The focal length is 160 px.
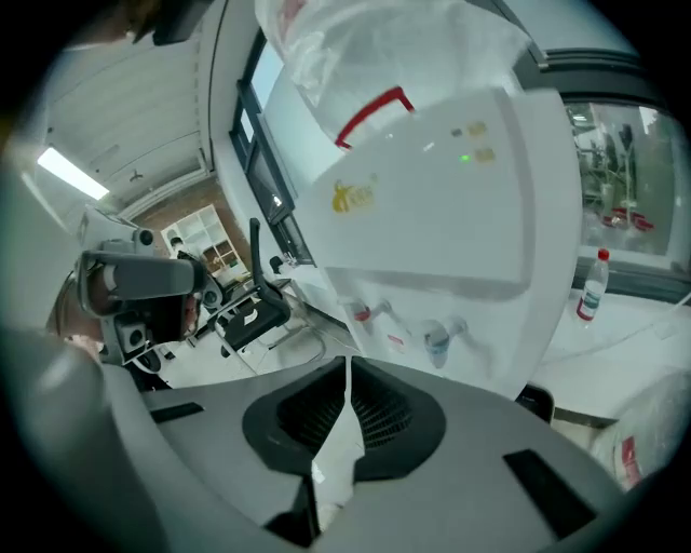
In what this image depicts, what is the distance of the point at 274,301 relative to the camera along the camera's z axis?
0.889m

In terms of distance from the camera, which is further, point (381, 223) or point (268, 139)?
point (268, 139)

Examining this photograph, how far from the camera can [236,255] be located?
2.677 meters

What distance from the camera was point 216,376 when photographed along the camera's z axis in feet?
4.228

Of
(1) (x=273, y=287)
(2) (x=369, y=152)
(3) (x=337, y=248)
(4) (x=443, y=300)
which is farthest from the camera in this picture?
(1) (x=273, y=287)

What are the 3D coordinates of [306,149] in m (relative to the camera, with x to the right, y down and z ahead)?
(-0.311, -0.949, 0.992)

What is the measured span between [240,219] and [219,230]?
0.593m

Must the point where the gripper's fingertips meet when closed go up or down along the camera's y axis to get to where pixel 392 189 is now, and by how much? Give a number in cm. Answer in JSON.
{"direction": "up", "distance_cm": 11.6}

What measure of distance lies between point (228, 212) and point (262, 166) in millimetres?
1554

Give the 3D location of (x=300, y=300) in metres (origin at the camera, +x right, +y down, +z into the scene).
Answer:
(-0.533, 0.251, 1.763)

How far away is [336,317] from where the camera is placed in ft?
4.276

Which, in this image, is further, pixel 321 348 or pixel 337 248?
pixel 321 348

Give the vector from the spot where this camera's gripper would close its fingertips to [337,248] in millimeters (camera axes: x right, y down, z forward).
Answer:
(-6, -89, 88)

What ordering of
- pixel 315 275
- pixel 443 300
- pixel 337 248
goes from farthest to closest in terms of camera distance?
1. pixel 315 275
2. pixel 337 248
3. pixel 443 300

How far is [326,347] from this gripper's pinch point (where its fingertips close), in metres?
1.189

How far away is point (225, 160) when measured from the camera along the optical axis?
1.679 meters

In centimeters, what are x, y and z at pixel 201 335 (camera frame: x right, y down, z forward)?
(-279.7, 108.4, 237.0)

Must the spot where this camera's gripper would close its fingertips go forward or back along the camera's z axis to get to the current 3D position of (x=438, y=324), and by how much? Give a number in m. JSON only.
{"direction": "forward", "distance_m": 0.071}

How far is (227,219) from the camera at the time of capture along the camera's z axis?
2518mm

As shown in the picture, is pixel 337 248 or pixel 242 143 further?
pixel 242 143

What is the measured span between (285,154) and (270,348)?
1777 mm

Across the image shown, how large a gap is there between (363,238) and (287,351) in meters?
1.421

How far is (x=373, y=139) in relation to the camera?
0.092 m

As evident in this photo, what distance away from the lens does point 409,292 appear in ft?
0.632

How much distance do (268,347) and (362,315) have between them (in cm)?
151.5

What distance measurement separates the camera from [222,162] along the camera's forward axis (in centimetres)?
166.9

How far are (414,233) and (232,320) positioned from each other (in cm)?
140.5
